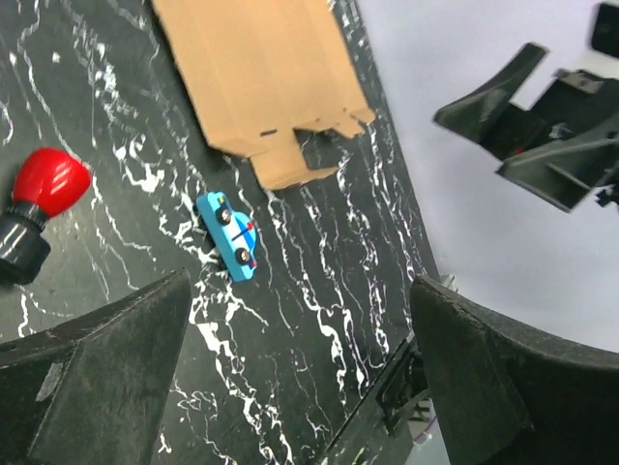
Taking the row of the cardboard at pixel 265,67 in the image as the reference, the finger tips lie below it.
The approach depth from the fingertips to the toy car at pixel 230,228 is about 133 mm.
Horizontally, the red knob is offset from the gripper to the left.
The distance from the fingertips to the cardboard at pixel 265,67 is 360 mm.
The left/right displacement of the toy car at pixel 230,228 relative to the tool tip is 61 mm to the left.
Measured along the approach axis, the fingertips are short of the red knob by 80 mm.
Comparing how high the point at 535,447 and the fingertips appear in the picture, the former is lower.
